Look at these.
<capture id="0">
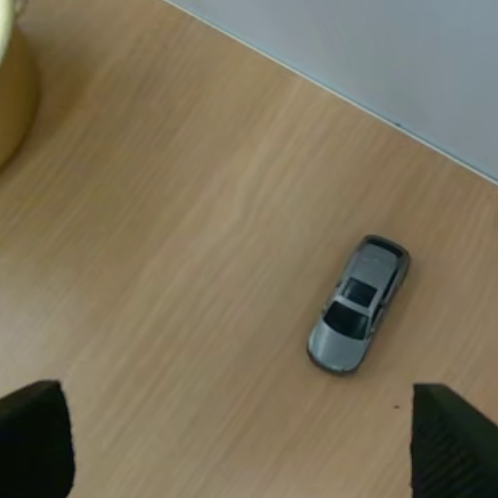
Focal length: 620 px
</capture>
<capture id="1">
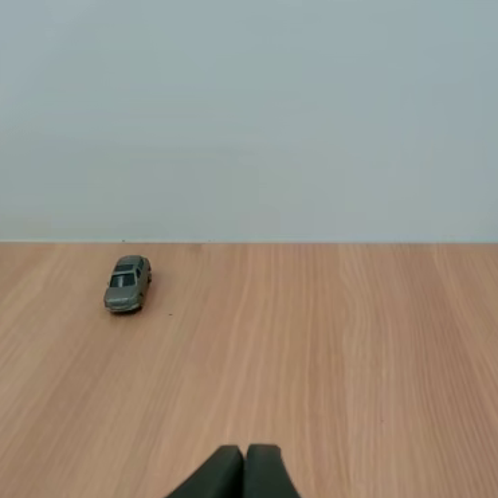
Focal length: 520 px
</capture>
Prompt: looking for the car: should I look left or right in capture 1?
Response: left

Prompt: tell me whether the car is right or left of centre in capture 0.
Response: right

